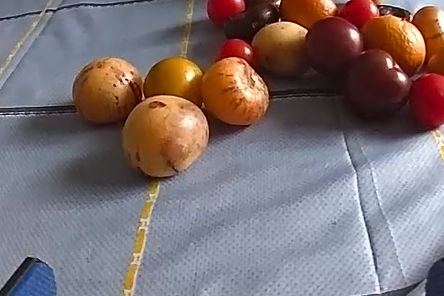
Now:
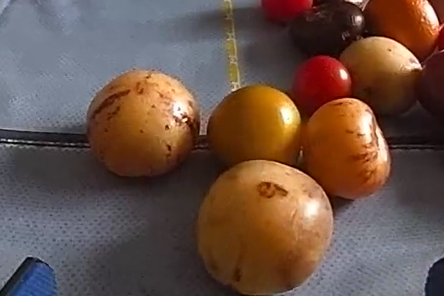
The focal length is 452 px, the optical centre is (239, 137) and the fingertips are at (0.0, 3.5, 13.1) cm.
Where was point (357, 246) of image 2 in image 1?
[240, 153]
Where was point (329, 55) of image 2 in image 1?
[239, 38]
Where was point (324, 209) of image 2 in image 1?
[199, 120]
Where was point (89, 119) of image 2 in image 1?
[73, 89]
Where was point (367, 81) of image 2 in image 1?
[266, 52]
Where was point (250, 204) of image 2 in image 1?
[142, 113]
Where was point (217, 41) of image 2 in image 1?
[175, 43]
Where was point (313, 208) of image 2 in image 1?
[187, 118]
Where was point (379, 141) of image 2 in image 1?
[255, 83]
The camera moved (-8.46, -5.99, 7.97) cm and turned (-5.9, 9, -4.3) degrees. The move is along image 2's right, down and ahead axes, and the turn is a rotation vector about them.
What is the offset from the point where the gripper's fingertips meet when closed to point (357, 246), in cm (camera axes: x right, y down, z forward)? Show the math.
Match in image 1: (240, 153)
Lens distortion: small
Without the rotation = (240, 153) rotated by (5.9, -9, 4.3) degrees = (169, 104)
Shift in x = 169 - 357 = -188 px
Pixels from centre = 169 - 239 = -70 px
Depth = (focal length × move right - pixels from centre × move ahead) / shift = (452 × (-8.46) - (-70) × 7.97) / (-188) = (-3823.92 - (-557.9)) / (-188) = -3266.02 / (-188) = 17.4 cm
Right of the camera ≈ 4.7 cm
Down from the camera ≈ 4.4 cm
Offset = (right, down, depth) - fingertips = (4.7, 4.4, 17.4) - (0.0, 3.5, 13.1) = (4.7, 0.9, 4.3) cm
If I closed now, would that point be between the fingertips? no
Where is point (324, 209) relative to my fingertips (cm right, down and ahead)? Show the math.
Match in image 1: (199, 120)
Lens distortion: small
Without the rotation = (199, 120) rotated by (5.9, -9, 4.3) degrees = (128, 66)
Shift in x = 128 - 324 = -196 px
Pixels from centre = 128 - 239 = -111 px
Depth = (focal length × move right - pixels from centre × move ahead) / shift = (452 × (-8.46) - (-111) × 7.97) / (-196) = (-3823.92 - (-884.67)) / (-196) = -2939.25 / (-196) = 15.0 cm
Right of the camera = (x - centre x) × depth / focal length = (324 - 239) × 15.0 / 452 = 2.8 cm
Down from the camera = (y - centre y) × depth / focal length = (209 - 137) × 15.0 / 452 = 2.4 cm
Offset = (right, down, depth) - fingertips = (2.8, 2.4, 15.0) - (0.0, 3.5, 13.1) = (2.8, -1.1, 1.9) cm
If I closed now, would that point be between the fingertips? no
